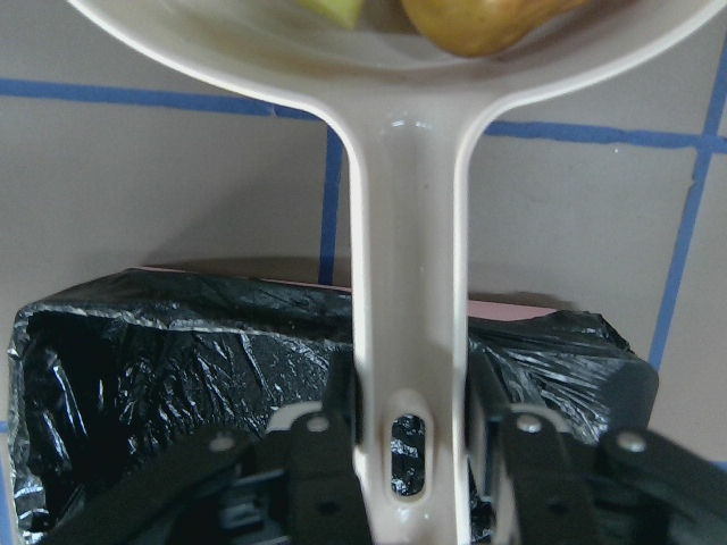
What distance separates the point at x=98, y=409 from the camera (cm)?
Answer:
about 29.5 cm
Tell which is farther away: the point at x=61, y=527 or the point at x=526, y=176.
Answer:
the point at x=526, y=176
how far the point at x=293, y=385 from the point at x=514, y=412
In cm, please.
Answer:
about 19.4 cm
I'd like to know how much farther the point at x=612, y=156 is than the point at x=124, y=329 from where the camera is. In cm, please.
Answer:
about 5.5 cm
